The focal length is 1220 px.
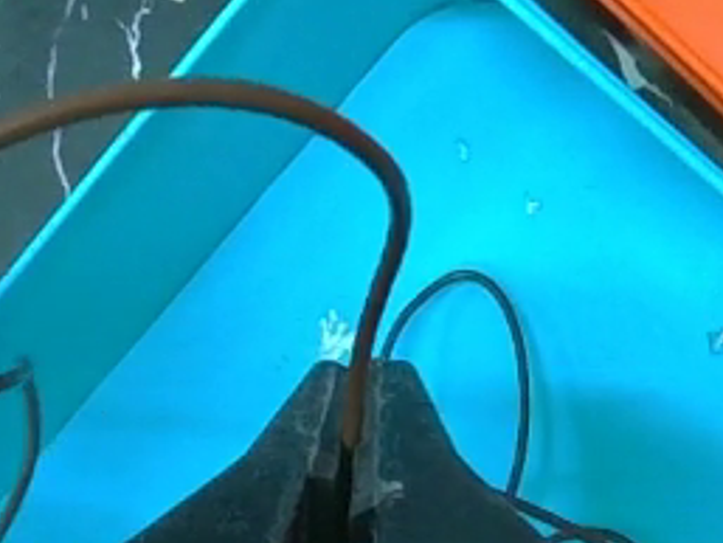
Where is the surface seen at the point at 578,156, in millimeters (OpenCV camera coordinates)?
(42, -22, 232)

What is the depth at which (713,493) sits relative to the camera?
217 millimetres

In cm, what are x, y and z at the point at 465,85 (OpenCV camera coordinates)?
(2.1, -3.7, 24.2)

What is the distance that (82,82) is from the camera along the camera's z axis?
28.2 centimetres

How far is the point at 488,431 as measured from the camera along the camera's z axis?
235 mm

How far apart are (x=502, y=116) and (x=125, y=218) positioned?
7.5 centimetres

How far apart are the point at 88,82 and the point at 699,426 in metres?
0.16

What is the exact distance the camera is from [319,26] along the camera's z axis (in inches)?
8.70

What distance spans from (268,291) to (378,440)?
0.14 metres

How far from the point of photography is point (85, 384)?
0.26 metres

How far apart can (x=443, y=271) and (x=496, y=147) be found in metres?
0.03

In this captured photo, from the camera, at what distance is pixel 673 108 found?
217 mm

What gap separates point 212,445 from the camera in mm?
259

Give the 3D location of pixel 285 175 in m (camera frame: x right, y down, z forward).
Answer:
(-0.016, -0.020, 0.256)

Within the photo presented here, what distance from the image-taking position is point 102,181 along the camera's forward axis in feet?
0.68

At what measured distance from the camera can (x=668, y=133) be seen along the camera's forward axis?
0.556ft

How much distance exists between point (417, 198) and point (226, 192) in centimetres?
3.8
